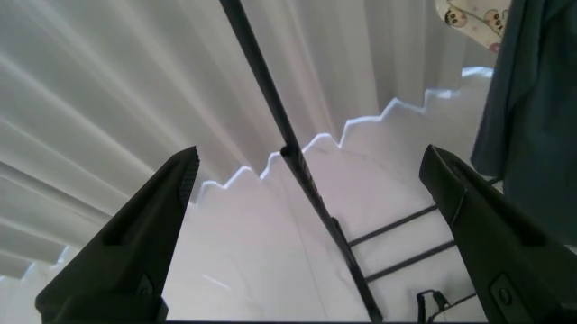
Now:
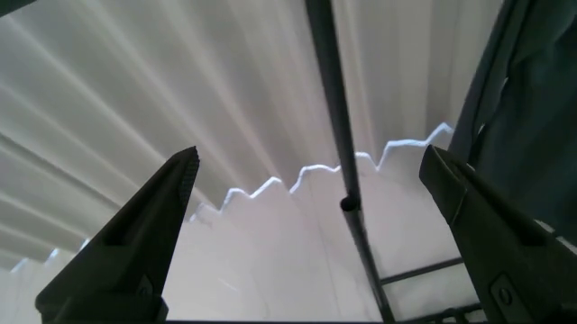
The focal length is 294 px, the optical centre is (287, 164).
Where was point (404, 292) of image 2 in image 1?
[370, 251]
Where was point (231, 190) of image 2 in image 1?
[204, 183]
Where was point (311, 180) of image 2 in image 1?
[280, 165]
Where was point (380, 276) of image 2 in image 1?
[348, 241]
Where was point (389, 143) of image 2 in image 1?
[347, 122]
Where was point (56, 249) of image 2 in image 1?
[34, 263]
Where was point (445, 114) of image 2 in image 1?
[395, 89]
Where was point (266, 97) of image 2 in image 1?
[225, 87]
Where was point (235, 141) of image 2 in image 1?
[202, 133]
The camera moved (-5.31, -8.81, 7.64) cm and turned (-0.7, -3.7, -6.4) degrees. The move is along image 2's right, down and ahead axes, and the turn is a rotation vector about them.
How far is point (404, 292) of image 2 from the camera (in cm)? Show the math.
In image 1: (370, 251)
Lens distortion: small
Without the rotation = (370, 251) rotated by (0.7, 3.7, 6.4) degrees = (380, 259)
Disparity in y = 259 − 292 = -33 px
Pixels from centre = 259 − 164 = 95 px
Depth = (focal length × move down − pixels from centre × move ahead) ÷ disparity = (294 × (-8.81) − 95 × 7.64) ÷ (-33) = (-2590.14 − 725.8) ÷ (-33) = -3315.94 ÷ (-33) = 100.5 cm
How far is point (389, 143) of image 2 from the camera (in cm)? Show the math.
In image 1: (347, 122)
Lens distortion: small
Without the rotation = (347, 122) rotated by (0.7, 3.7, 6.4) degrees = (372, 126)
Disparity in x = 372 − 389 = -17 px
Pixels from centre = 372 − 287 = 85 px
Depth = (focal length × move right − pixels from centre × move ahead) ÷ disparity = (294 × (-5.31) − 85 × 7.64) ÷ (-17) = (-1561.14 − 649.4) ÷ (-17) = -2210.54 ÷ (-17) = 130.0 cm
